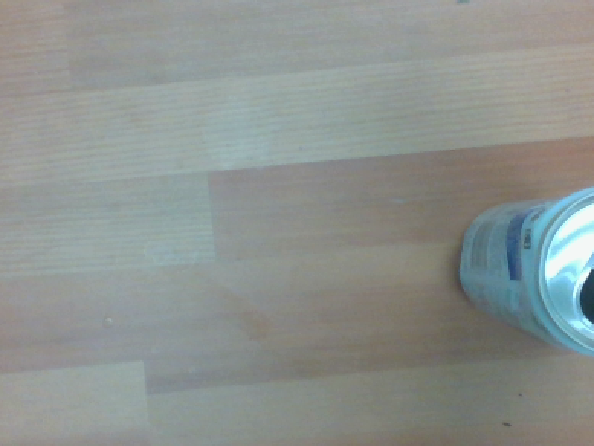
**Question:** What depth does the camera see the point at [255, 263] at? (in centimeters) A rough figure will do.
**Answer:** 44 cm.

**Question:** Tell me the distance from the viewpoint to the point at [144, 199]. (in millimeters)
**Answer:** 442 mm.

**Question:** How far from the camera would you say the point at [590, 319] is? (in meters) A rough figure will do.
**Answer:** 0.29 m.

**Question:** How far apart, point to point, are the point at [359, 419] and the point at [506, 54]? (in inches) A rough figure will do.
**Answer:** 7 in.

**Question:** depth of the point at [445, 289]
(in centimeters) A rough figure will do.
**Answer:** 44 cm.

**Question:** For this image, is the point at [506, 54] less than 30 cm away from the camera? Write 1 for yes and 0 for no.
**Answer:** 0

